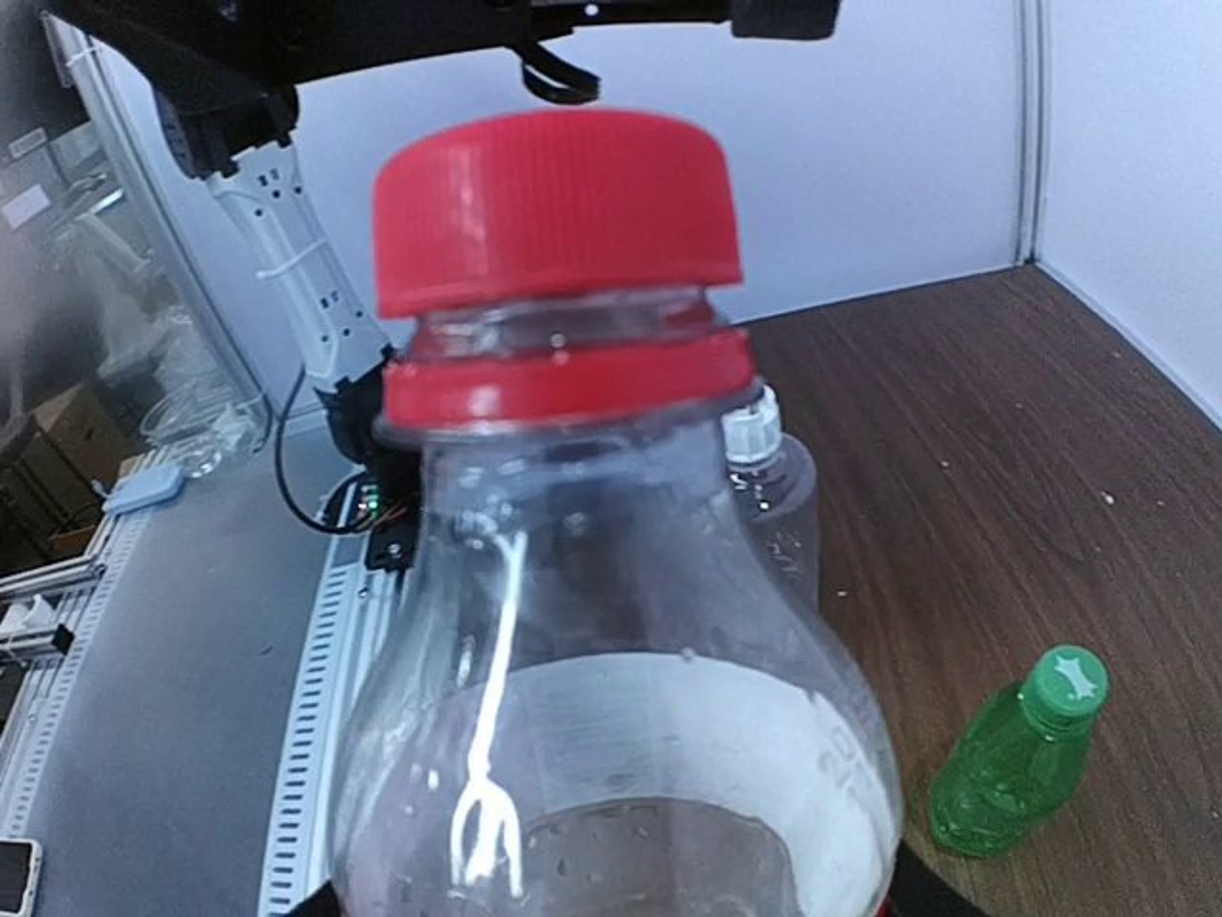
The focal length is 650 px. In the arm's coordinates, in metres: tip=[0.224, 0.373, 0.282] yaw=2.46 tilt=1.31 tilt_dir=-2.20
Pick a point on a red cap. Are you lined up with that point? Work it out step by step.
Red cap: at (600, 199)
Where the gripper would land if lowered straight down: (630, 801)
Error right in the image: about 0.014 m (measured in the arm's xy plane; from this camera angle, the point appears left of the landing spot)
Error up in the image: about 0.016 m
Image right, in the arm's axes = (cos(yaw), sin(yaw)) = (cos(2.46), sin(2.46)) = (-0.777, 0.630)
Image up, in the arm's axes = (-sin(yaw), cos(yaw)) = (-0.630, -0.777)
Move = error right * image right + error up * image up = 0.014 * (-0.777, 0.630) + 0.016 * (-0.630, -0.777) = (-0.021, -0.004) m
Target = tip + move = (0.224, 0.373) + (-0.021, -0.004) = (0.203, 0.369) m
Distance to move = sqrt((-0.021)^2 + (-0.004)^2) = 0.021 m
Lined up (within 0.02 m)? 0.021 >= 0.02, so no
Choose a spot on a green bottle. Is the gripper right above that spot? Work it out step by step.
Green bottle: at (1012, 772)
Where the gripper would land if lowered straight down: (630, 801)
Error right in the image: about 0.124 m
Error up in the image: about 0.040 m
Image right, in the arm's axes = (cos(yaw), sin(yaw)) = (cos(2.46), sin(2.46)) = (-0.777, 0.630)
Image up, in the arm's axes = (-sin(yaw), cos(yaw)) = (-0.630, -0.777)
Move = error right * image right + error up * image up = 0.124 * (-0.777, 0.630) + 0.040 * (-0.630, -0.777) = (-0.122, 0.047) m
Target = tip + move = (0.224, 0.373) + (-0.122, 0.047) = (0.102, 0.420) m
Distance to move = sqrt((-0.122)^2 + 0.047^2) = 0.131 m
Lined up (within 0.02 m)? 0.131 >= 0.02, so no
